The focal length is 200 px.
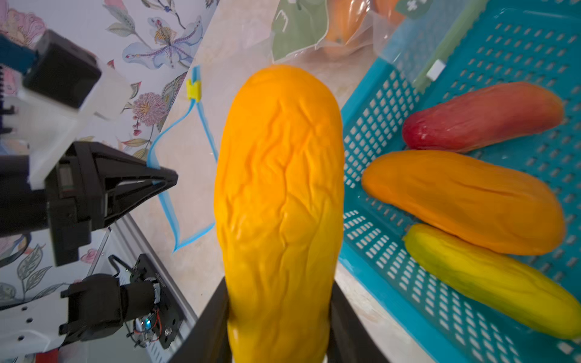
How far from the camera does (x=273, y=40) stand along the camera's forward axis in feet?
0.995

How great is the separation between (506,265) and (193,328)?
234mm

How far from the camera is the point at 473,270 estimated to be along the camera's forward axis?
0.569 feet

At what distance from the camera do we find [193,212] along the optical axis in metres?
0.431

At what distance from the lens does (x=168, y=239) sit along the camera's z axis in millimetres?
454

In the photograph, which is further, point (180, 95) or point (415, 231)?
point (180, 95)

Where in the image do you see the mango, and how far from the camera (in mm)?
(280, 188), 62 mm

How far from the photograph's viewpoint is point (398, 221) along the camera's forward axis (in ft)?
0.800

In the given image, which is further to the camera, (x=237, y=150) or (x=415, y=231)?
(x=415, y=231)

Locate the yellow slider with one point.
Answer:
[194, 89]

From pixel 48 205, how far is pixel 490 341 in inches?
13.39

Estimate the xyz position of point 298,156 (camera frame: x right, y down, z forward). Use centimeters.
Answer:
(0.5, -0.5, 6.3)

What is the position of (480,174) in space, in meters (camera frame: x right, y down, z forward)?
(0.161, 0.000, 0.166)

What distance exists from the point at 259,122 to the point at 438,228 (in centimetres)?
21.4

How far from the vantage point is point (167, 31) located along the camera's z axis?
0.559 metres

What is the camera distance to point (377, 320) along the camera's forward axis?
23.8 centimetres

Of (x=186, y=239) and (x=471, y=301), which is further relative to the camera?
(x=186, y=239)

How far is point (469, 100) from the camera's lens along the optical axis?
7.67 inches

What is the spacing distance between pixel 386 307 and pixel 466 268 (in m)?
0.083
